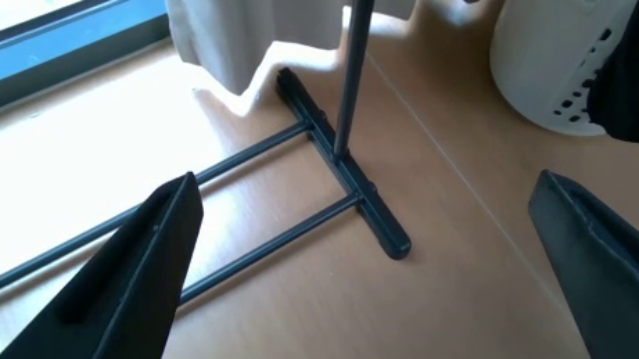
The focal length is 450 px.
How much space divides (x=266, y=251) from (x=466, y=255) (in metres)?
0.33

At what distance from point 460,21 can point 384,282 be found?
58.2 cm

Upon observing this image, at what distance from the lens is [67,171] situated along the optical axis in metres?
0.79

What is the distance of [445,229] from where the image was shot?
2.517 ft

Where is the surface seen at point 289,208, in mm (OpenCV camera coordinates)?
(-51, 50, 776)

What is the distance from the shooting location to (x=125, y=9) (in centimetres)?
84.7

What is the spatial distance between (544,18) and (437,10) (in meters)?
0.32

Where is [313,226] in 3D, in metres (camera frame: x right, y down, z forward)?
(-0.008, 0.078, 0.751)

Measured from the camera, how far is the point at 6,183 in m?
0.78

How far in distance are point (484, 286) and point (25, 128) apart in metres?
0.83

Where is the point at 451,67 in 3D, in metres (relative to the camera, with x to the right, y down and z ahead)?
(0.263, -0.224, 0.912)

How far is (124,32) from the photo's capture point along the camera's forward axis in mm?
832

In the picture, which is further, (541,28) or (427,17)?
(427,17)

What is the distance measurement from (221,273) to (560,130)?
64.8 centimetres

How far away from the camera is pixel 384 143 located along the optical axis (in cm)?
83.4

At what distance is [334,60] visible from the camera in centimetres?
90.4

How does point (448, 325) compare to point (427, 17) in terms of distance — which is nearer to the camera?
point (448, 325)

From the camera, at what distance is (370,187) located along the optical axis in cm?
77.3

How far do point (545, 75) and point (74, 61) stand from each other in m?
0.80

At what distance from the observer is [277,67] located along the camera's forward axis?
0.89 metres
